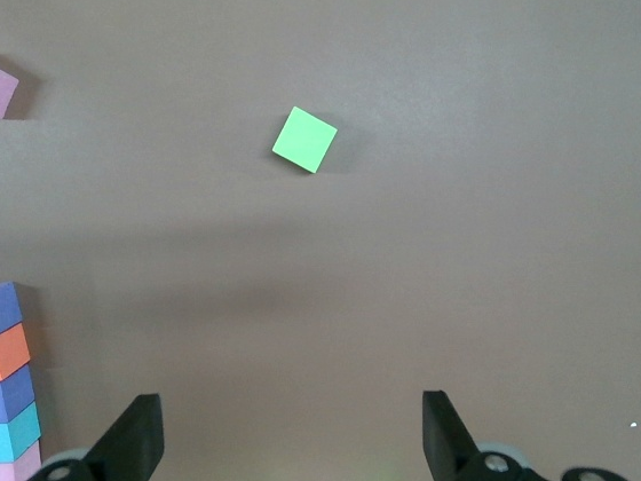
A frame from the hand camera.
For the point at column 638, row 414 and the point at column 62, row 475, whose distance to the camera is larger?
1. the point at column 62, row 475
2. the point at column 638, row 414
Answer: 2.
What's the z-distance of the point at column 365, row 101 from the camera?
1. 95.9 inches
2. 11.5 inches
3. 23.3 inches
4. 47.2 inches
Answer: 3.
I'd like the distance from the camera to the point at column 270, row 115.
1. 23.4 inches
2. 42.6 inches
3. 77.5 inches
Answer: 1.
